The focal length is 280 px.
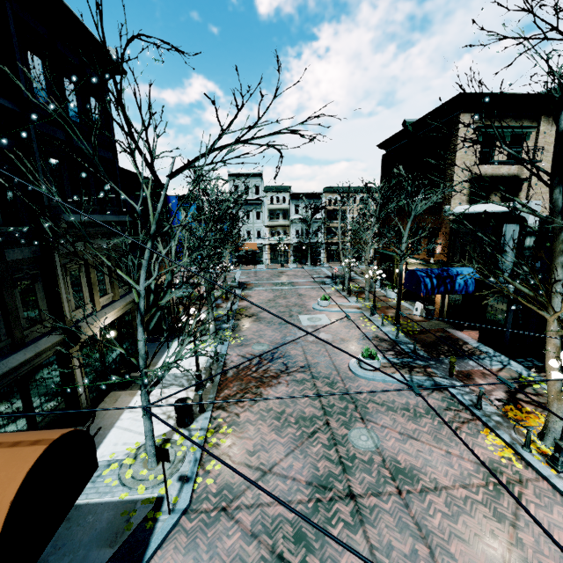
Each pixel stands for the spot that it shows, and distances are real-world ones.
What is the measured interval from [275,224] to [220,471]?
39322 mm

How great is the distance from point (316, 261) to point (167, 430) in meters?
38.0

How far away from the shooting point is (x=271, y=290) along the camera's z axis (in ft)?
96.9

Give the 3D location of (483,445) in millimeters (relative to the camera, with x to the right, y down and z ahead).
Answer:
(6561, 5332, 9148)

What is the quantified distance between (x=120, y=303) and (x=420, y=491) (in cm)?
1300

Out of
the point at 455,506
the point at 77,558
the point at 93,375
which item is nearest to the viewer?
the point at 77,558

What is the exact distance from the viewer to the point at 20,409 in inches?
318

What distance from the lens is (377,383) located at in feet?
41.5

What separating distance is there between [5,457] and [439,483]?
31.7ft

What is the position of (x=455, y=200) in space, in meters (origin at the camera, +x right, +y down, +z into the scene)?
(10.88, -5.09, 17.62)

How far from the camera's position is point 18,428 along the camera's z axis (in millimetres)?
7977

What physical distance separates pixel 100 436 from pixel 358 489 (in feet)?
28.1

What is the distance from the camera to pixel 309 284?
31.9 metres

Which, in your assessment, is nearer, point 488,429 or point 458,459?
point 458,459

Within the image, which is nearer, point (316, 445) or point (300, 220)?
point (316, 445)

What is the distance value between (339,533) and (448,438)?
5.12 m

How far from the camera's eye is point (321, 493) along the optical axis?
7.68m

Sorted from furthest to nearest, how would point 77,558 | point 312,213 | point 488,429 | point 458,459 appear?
1. point 312,213
2. point 488,429
3. point 458,459
4. point 77,558

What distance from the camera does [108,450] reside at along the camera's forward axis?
907 cm

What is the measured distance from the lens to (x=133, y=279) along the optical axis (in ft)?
47.5

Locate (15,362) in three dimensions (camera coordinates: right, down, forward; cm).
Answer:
(-712, 218, 753)

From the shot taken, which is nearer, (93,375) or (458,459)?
(458,459)

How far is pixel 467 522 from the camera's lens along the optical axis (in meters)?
6.86
